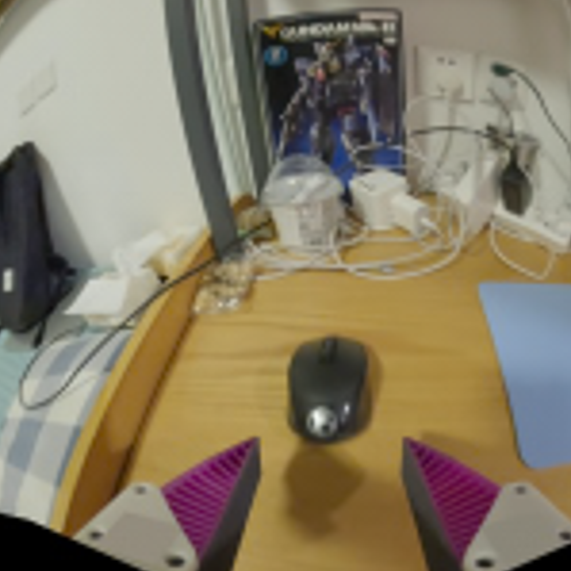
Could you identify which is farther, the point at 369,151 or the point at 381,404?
the point at 369,151

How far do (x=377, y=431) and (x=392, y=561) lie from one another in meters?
0.101

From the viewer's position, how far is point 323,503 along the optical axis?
189mm

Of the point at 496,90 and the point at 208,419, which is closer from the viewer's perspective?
the point at 208,419

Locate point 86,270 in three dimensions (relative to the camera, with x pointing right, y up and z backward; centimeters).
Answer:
(-58.1, 5.6, -84.6)

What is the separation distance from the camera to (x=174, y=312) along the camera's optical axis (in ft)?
1.110

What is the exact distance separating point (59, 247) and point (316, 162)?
85.3 cm

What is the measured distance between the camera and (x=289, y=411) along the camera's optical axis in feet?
0.750

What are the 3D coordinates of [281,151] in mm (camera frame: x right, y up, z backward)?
(-10, 199, -470)

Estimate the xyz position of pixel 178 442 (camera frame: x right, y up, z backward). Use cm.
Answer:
(-9.3, -12.7, -24.7)

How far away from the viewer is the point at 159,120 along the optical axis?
1.828ft

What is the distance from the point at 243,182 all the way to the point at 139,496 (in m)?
0.540

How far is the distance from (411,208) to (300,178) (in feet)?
0.460

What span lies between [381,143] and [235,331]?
0.319 meters

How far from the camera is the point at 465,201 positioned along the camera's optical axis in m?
0.349

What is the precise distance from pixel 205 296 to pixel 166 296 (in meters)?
0.049

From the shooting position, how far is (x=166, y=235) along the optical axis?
0.621 meters

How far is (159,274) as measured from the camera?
0.599m

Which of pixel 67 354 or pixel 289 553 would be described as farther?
pixel 67 354

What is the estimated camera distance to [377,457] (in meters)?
0.207

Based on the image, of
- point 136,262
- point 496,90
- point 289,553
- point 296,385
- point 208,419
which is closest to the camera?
point 289,553

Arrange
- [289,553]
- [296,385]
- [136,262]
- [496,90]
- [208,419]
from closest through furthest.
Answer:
[289,553], [296,385], [208,419], [496,90], [136,262]

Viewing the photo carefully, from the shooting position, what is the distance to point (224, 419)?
0.259 meters
